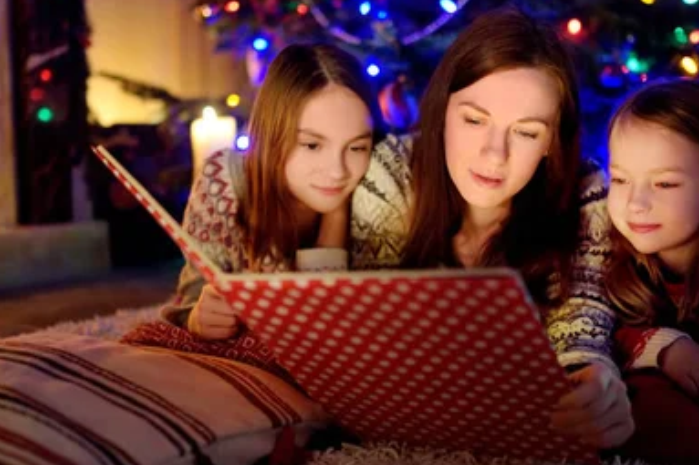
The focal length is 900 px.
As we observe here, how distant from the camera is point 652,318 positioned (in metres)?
1.39

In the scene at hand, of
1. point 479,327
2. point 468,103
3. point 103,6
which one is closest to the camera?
point 479,327

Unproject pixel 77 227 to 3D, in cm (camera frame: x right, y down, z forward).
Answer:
(-88, -2, 291)

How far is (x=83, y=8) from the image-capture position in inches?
116

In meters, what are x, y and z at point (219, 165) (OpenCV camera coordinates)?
(-0.22, -0.12, 1.55)

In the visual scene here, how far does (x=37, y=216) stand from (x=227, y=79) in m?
1.57

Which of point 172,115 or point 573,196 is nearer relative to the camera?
point 573,196

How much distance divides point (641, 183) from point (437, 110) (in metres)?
0.33

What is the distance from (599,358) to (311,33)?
1832mm

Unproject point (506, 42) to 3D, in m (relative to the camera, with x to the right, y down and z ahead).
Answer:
(0.23, -0.28, 1.33)

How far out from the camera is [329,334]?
1030mm

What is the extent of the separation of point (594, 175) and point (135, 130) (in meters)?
2.17

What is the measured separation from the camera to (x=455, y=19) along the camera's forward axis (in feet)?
8.76

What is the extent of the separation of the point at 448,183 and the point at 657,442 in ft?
1.70

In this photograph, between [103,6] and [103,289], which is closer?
[103,289]

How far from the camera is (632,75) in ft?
8.21

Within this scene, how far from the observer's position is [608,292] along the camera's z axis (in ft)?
4.57

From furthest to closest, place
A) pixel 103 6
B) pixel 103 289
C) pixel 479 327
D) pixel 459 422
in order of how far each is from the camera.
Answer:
pixel 103 6 > pixel 103 289 > pixel 459 422 > pixel 479 327

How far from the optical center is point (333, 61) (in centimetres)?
141

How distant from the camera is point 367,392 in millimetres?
1150

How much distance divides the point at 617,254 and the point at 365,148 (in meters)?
0.43

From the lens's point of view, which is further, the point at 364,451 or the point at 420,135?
the point at 420,135

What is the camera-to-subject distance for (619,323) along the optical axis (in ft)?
4.67
